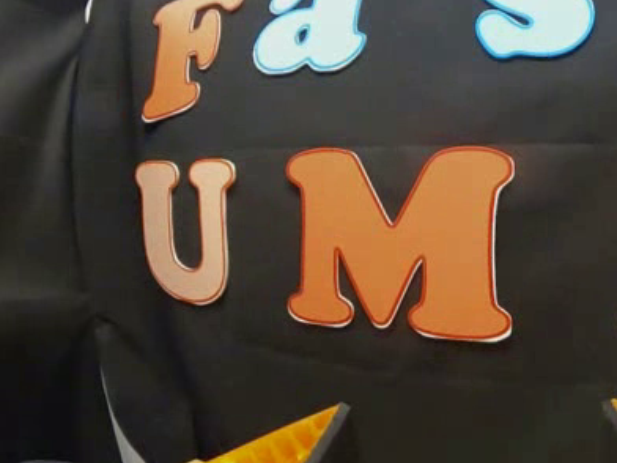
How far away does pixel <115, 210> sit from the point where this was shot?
It's roughly 105.6 cm from the lens.
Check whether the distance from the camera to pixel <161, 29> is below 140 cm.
Yes.
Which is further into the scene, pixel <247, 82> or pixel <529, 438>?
Pixel <247, 82> is further away.
